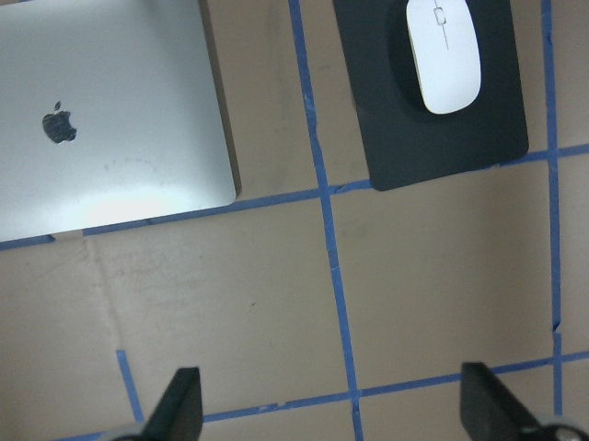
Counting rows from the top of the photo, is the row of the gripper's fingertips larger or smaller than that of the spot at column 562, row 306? The row number is larger for the gripper's fingertips.
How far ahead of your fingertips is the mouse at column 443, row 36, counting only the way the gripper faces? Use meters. Close to 0.245 m.
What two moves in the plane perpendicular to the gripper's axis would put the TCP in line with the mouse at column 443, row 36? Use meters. Move 0.120 m to the right and 0.204 m up.
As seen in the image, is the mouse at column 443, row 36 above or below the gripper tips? The mouse at column 443, row 36 appears above the gripper tips in the image.
